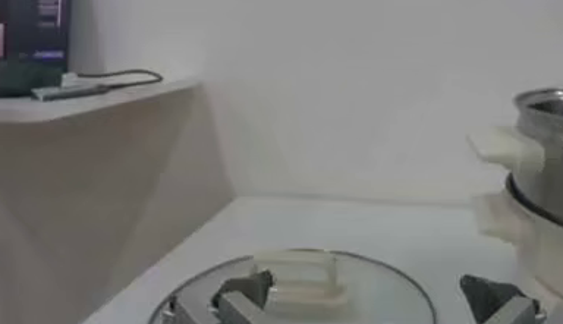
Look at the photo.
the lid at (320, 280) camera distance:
18.2 inches.
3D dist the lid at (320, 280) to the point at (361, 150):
14.2 inches.
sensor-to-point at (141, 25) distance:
34.3 inches.
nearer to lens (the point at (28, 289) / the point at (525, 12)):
The point at (525, 12).
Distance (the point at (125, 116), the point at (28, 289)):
18.5 inches.
